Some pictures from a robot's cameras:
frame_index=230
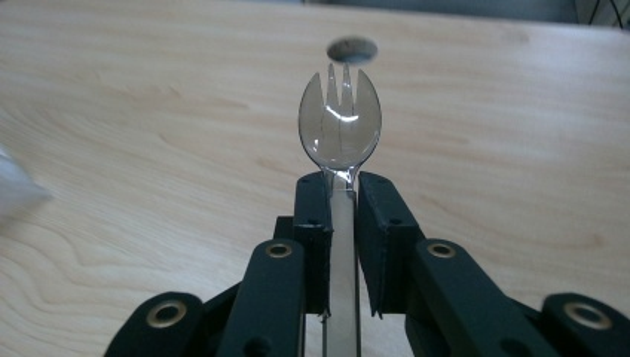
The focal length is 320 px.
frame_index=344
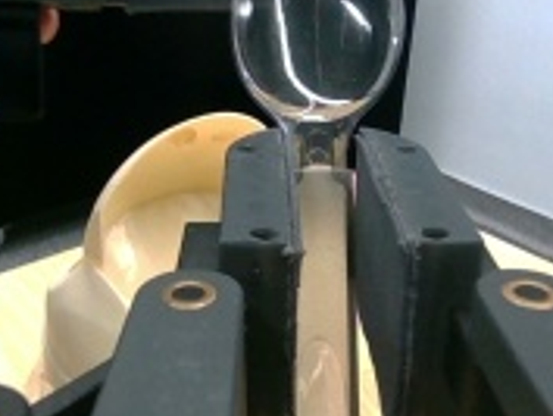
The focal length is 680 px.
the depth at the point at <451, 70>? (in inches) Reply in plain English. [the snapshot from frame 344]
The distance from the camera to the point at <451, 70> comes out to 73 inches.
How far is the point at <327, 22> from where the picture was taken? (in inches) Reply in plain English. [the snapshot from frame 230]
Along the camera's viewing axis, the point at <327, 22> is 14 inches out.
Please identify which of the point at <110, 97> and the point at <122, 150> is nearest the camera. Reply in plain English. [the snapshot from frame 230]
Between the point at <110, 97> and the point at <122, 150>, the one closer to the camera is the point at <122, 150>.
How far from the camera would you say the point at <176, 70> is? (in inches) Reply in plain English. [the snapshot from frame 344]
The range from the camera to the point at <176, 70> is 68 inches.
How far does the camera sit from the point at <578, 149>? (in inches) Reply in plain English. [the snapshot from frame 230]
The photo places the point at <578, 149> at a depth of 9 inches.
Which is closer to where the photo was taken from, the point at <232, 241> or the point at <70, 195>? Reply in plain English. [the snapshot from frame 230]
Of the point at <232, 241> and the point at <70, 195>, the one in front from the camera's view is the point at <232, 241>.
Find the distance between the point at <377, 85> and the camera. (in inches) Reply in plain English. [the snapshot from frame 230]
The point at <377, 85> sits 11 inches from the camera.
